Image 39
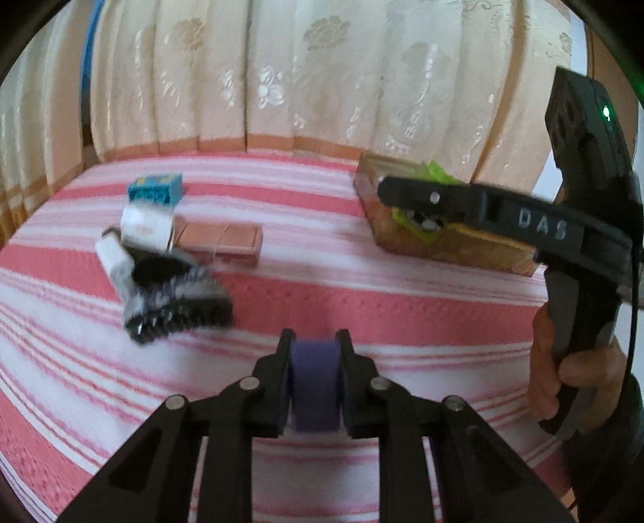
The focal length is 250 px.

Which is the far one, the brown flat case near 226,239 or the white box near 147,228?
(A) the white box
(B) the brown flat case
(B)
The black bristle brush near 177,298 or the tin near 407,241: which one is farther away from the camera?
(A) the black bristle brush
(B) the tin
(B)
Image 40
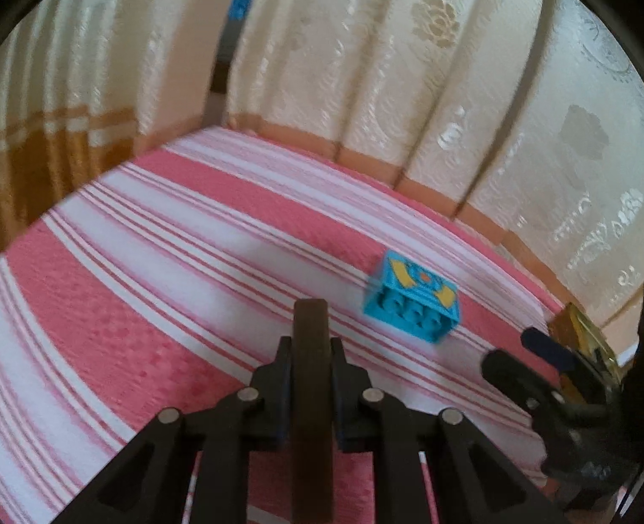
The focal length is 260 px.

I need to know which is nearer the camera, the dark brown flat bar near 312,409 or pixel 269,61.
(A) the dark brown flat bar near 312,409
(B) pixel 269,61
(A)
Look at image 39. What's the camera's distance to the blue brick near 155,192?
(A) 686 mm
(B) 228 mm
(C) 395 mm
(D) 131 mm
(B)
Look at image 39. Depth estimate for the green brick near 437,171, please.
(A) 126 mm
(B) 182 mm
(A)
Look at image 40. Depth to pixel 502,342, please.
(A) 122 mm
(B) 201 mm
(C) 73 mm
(B)
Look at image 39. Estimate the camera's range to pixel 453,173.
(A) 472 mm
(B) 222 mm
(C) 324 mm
(A)
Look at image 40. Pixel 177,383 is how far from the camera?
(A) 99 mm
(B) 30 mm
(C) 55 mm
(A)
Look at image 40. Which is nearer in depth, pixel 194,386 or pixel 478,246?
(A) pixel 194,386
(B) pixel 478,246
(A)
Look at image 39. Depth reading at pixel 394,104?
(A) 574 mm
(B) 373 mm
(B)
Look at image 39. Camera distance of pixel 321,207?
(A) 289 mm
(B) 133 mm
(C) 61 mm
(A)
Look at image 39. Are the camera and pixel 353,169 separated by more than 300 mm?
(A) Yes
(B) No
(A)
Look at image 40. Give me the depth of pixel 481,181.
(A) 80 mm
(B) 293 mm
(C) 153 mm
(B)
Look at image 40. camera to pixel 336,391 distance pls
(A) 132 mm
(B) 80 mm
(B)
